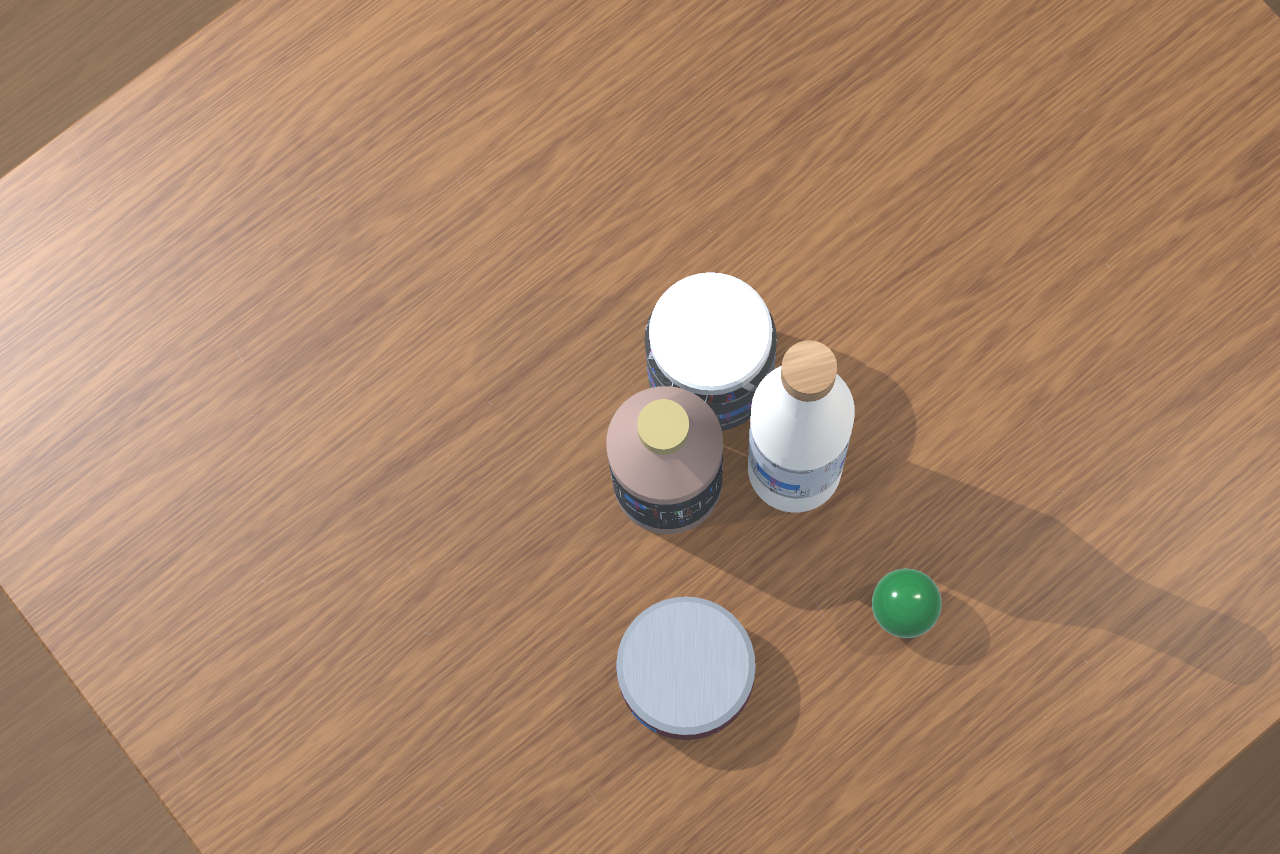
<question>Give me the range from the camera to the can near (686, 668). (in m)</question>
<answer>1.42</answer>
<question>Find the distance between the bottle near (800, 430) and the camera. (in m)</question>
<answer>1.32</answer>
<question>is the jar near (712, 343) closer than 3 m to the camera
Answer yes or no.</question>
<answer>Yes.</answer>
